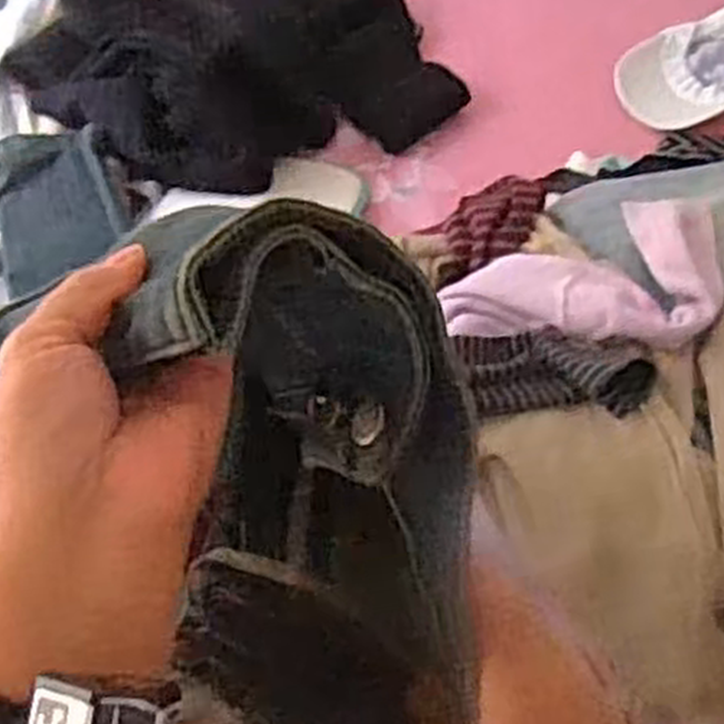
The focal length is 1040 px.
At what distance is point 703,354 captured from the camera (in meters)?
0.847

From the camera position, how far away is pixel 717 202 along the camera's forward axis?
98.0 cm

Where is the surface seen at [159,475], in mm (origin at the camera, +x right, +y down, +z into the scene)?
(-56, 31, 293)

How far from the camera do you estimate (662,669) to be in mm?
758

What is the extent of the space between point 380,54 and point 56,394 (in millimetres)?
1021

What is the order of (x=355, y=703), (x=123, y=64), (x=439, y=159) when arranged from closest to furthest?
(x=355, y=703) < (x=123, y=64) < (x=439, y=159)

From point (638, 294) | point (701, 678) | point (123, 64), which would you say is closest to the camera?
point (701, 678)

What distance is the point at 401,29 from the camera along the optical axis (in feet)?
4.117

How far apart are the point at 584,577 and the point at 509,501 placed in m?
0.078

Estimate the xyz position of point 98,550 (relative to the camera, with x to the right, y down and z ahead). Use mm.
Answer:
(-70, 50, 279)

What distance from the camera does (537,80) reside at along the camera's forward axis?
131.0 centimetres

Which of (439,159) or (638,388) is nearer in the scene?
(638,388)

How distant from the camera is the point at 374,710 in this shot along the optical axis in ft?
1.540

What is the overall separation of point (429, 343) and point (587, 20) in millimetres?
1143

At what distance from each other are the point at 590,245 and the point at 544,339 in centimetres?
13.3

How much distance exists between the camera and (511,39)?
135.5 cm

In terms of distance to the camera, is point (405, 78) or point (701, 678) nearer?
point (701, 678)

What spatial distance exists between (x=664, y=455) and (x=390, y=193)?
0.508 metres

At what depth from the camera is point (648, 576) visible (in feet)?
2.516

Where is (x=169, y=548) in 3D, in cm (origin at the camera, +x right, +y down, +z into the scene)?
(-5.3, 5.2, 29.3)

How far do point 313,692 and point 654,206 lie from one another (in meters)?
0.628

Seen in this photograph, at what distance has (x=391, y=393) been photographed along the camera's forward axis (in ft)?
1.221
